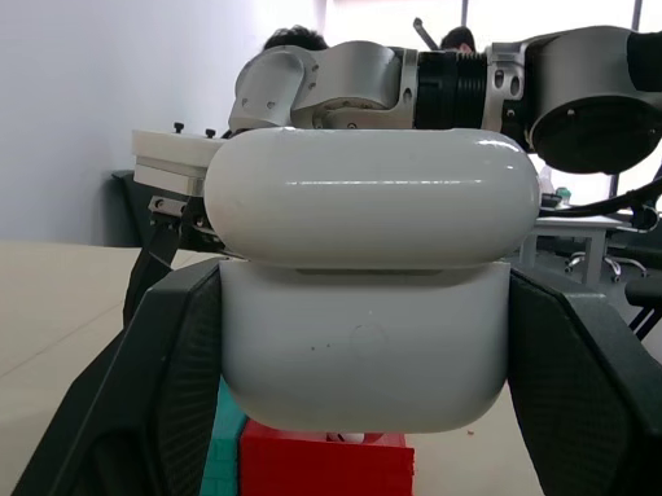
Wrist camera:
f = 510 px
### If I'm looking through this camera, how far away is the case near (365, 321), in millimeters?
84 millimeters

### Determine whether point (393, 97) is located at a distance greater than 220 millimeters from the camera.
Yes

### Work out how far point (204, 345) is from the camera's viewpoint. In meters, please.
0.079 meters

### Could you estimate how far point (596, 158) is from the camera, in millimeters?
311 millimeters

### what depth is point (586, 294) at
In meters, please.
0.077 meters

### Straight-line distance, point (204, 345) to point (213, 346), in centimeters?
0.5 centimeters

